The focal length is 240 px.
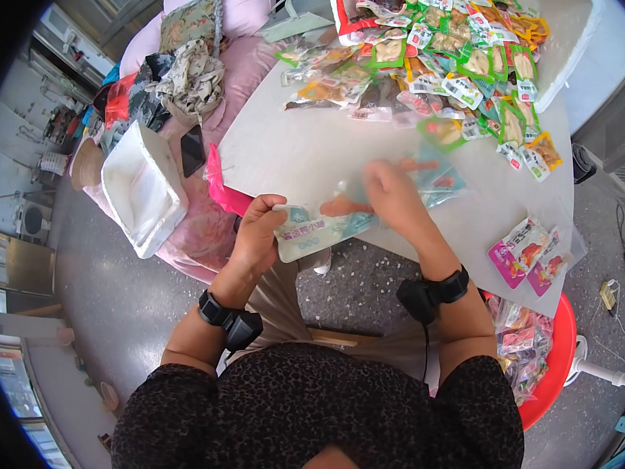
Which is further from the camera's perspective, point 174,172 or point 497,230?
point 174,172

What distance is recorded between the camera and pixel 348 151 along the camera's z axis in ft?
1.375

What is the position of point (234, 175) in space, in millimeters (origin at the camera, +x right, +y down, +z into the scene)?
(-165, -121, 470)

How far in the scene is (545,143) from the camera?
295 mm

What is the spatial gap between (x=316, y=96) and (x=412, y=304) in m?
0.412

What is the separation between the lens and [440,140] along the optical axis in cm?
35.6

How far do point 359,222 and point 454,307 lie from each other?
0.586 feet

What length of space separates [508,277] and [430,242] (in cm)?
19.4

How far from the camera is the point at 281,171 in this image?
44.1cm

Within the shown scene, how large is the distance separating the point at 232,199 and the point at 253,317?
26.3cm

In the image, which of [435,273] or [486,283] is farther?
[486,283]

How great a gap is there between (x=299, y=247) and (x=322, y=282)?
562 millimetres

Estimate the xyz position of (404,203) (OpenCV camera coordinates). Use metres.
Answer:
(0.106, -0.036, 0.262)

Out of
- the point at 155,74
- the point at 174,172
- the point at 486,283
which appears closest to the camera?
the point at 486,283

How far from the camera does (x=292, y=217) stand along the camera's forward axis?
32.1cm

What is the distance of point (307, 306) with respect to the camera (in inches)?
33.16

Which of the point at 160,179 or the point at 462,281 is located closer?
the point at 462,281

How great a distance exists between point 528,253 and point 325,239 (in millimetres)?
345

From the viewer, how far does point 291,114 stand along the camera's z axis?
18.34 inches

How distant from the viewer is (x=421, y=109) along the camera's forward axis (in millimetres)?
376

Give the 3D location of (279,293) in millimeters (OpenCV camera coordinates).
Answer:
(-66, 115, 453)

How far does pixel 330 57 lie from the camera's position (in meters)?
0.437

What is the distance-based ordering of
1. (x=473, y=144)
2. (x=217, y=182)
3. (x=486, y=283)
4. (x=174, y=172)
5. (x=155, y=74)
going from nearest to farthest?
1. (x=486, y=283)
2. (x=473, y=144)
3. (x=217, y=182)
4. (x=174, y=172)
5. (x=155, y=74)
